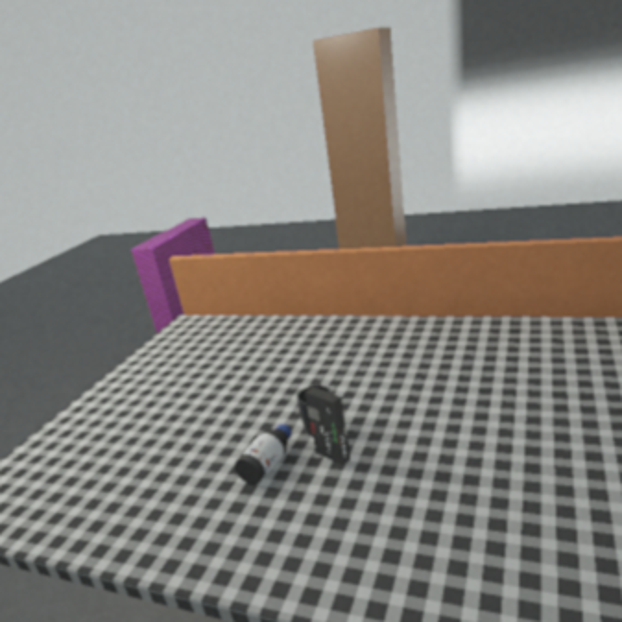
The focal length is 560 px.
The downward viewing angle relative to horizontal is 23 deg.
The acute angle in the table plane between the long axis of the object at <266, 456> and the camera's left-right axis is 61 deg.
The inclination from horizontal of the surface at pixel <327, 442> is 90 deg.
